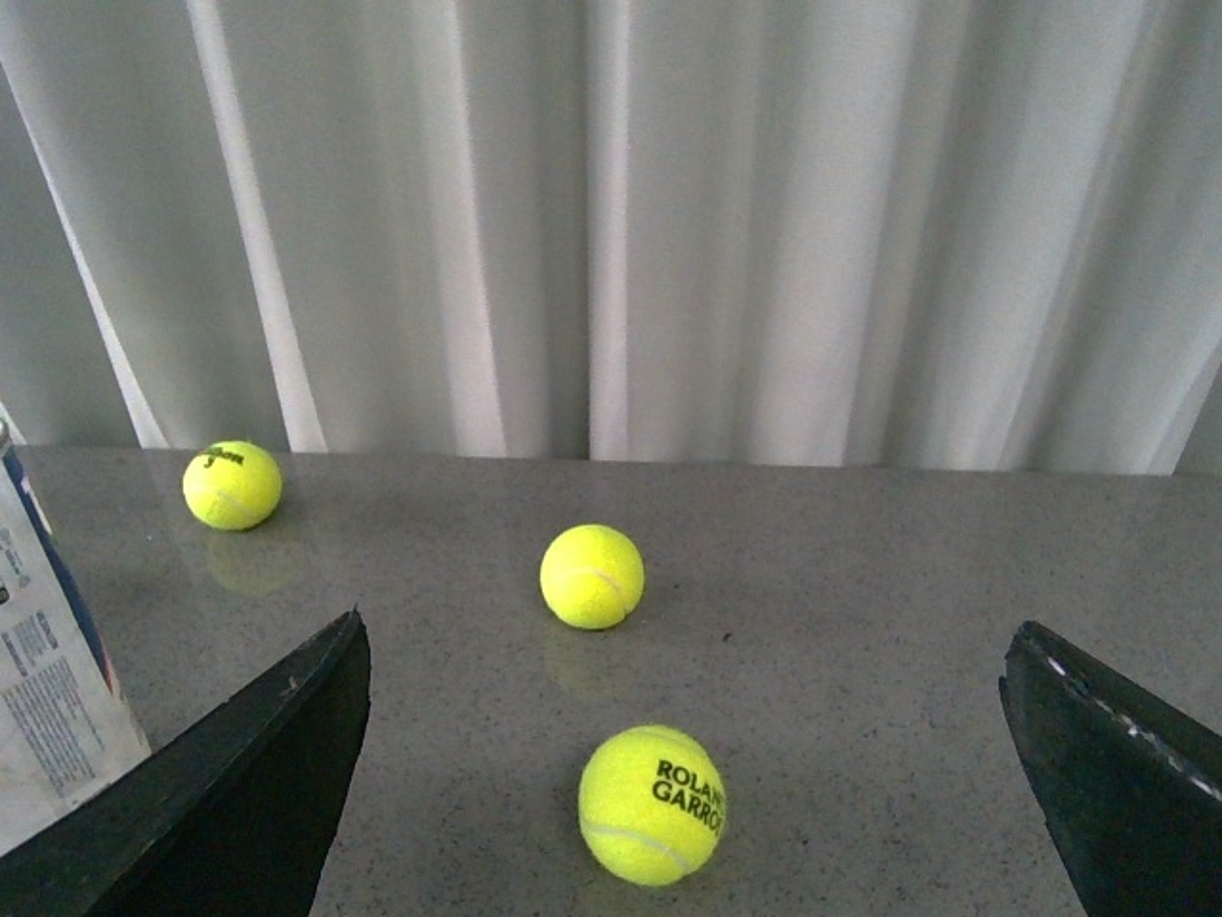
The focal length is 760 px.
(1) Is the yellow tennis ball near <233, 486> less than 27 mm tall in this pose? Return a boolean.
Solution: False
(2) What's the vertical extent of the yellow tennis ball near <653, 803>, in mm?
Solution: 63 mm.
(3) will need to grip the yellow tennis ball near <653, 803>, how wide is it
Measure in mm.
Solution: 65 mm.
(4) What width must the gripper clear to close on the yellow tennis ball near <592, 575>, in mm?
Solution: 66 mm.
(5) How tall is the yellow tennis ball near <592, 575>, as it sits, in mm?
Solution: 64 mm.
